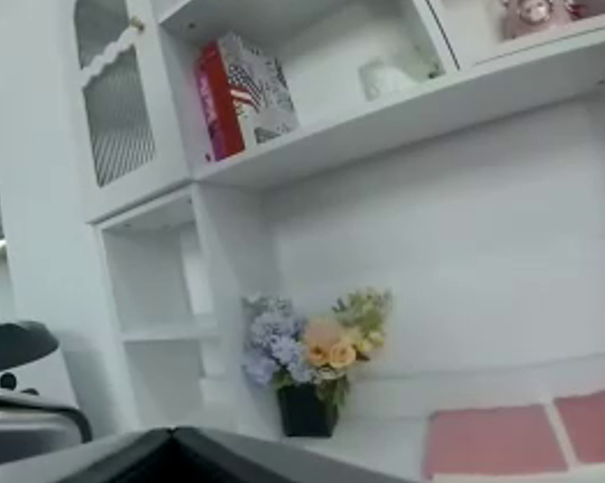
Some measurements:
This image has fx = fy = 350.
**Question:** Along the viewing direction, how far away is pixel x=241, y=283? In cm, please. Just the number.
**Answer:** 59.7

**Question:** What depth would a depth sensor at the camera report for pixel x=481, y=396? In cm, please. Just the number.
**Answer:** 60.3

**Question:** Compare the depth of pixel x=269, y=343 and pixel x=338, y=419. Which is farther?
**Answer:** pixel x=338, y=419

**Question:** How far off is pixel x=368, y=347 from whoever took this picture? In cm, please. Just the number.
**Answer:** 52.7

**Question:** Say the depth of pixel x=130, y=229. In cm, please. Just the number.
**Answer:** 68.7

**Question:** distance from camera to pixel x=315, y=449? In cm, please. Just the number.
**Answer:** 57.9

